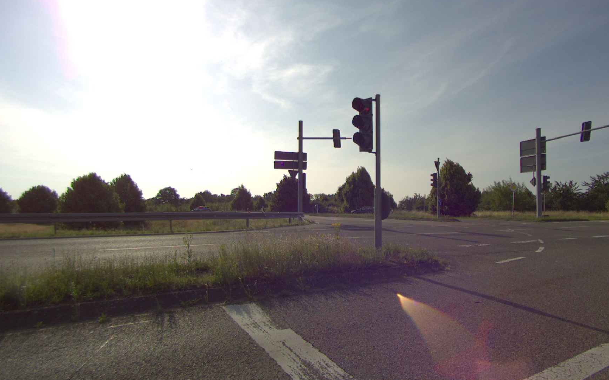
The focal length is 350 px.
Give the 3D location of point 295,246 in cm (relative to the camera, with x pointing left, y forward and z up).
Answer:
(18, 692, -109)

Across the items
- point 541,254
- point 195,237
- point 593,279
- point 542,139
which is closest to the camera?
point 593,279

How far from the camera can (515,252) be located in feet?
30.9

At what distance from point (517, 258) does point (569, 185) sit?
76.0 meters

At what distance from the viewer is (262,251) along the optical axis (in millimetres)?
6279

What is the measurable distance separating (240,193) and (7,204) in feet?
170

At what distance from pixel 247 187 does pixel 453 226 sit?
63397 mm

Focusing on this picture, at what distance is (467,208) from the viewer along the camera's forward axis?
4635 centimetres

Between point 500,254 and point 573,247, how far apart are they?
3692 millimetres

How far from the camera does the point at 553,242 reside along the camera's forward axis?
39.1ft

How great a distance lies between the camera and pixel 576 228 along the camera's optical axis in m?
17.8

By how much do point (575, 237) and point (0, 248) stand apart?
62.5 feet

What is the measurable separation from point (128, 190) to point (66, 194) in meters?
18.1

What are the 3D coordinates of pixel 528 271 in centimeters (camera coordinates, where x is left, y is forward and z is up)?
(-461, 691, -162)

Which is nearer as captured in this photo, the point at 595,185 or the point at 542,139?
the point at 542,139

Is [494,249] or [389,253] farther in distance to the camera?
[494,249]

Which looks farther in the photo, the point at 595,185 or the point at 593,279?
the point at 595,185

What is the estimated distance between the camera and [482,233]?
14.4 metres

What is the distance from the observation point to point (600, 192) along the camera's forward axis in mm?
62128

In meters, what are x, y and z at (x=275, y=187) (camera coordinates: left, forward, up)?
(5.29, 65.29, 0.42)

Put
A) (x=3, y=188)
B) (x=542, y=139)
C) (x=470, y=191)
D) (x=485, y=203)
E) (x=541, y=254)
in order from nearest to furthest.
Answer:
(x=541, y=254) < (x=542, y=139) < (x=470, y=191) < (x=485, y=203) < (x=3, y=188)

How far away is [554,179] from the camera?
67.9 m

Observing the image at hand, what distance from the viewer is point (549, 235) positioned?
1410 cm
